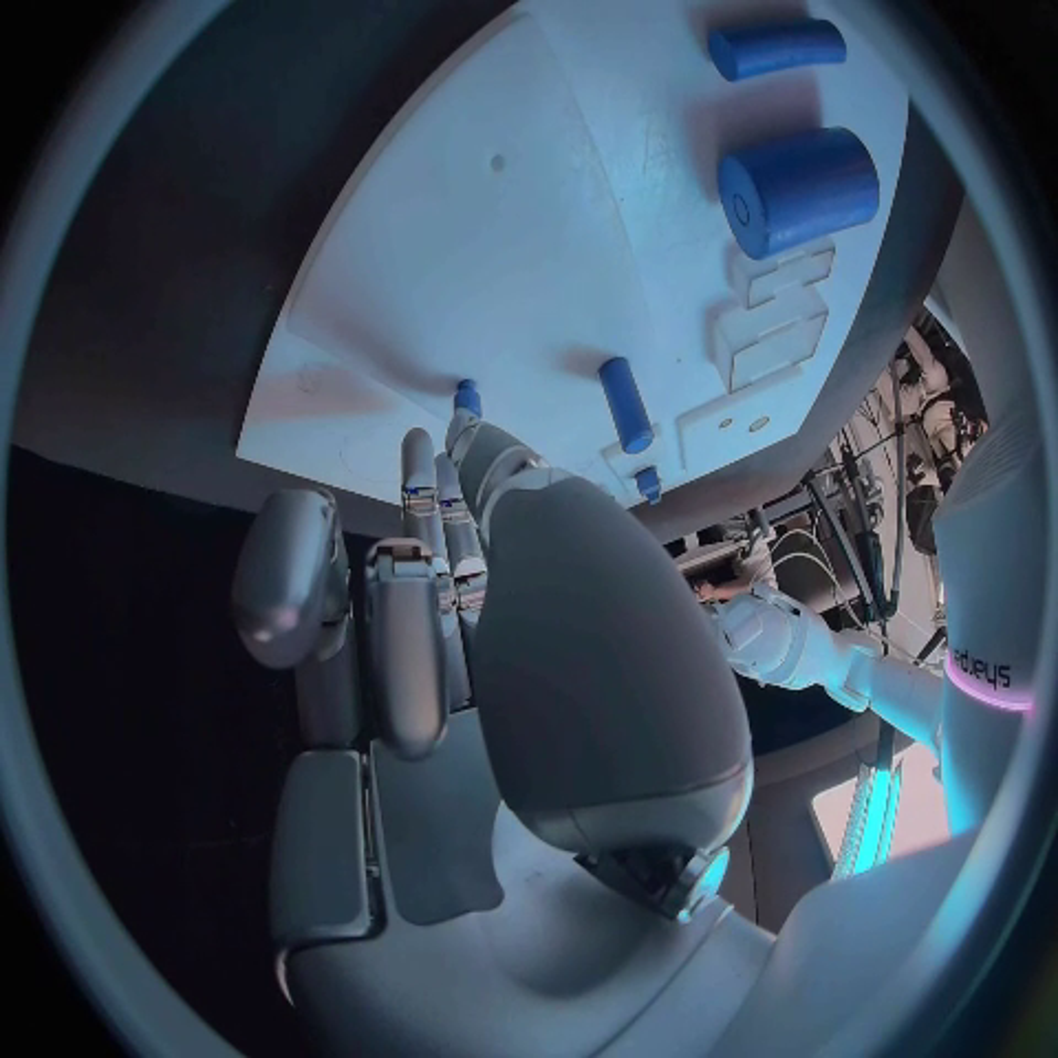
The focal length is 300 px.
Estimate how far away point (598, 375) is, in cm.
15.7
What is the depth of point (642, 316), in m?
0.124
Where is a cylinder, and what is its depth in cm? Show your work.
Position in the image: (622, 395)
Edges: (610, 359), (640, 449)
Size in the image = sqrt((640 - 610)**2 + (449 - 359)**2) = 95 px
Physical size ~ 4.0 cm
Distance = focal length * physical size / size in the image = 300 * 4.0 / 95 = 12.6 cm
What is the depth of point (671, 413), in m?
0.206
